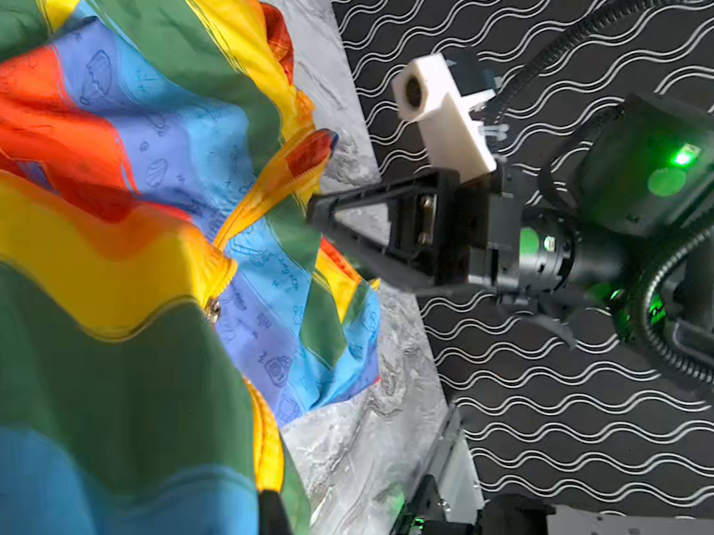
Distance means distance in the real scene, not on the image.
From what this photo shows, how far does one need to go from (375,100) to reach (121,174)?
0.618 meters

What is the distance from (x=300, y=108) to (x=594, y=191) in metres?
0.221

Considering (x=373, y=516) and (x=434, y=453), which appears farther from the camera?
(x=434, y=453)

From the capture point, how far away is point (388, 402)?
0.582 metres

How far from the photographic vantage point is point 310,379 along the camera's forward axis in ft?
1.172

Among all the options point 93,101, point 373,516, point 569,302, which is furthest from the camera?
point 373,516

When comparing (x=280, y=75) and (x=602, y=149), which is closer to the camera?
(x=602, y=149)

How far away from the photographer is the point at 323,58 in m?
0.648

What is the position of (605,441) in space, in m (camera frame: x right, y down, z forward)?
(0.339, 0.231, 0.739)

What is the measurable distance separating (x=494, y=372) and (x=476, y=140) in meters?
0.561

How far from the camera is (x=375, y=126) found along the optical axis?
2.598 feet

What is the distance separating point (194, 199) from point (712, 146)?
28.2cm

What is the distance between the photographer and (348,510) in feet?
1.457

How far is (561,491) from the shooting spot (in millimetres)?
774

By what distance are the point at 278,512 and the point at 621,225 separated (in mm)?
263

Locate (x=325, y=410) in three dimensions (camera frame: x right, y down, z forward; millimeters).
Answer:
(-36, 132, 447)

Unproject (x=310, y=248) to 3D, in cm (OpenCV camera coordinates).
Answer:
(-4.3, -1.6, 38.2)

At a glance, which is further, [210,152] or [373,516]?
[373,516]

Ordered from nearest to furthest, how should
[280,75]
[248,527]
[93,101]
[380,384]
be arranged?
[248,527]
[93,101]
[280,75]
[380,384]

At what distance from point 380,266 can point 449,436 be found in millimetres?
552

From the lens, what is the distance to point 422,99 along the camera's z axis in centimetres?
29.5

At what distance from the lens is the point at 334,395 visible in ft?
1.266

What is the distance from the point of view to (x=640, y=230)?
0.286 meters
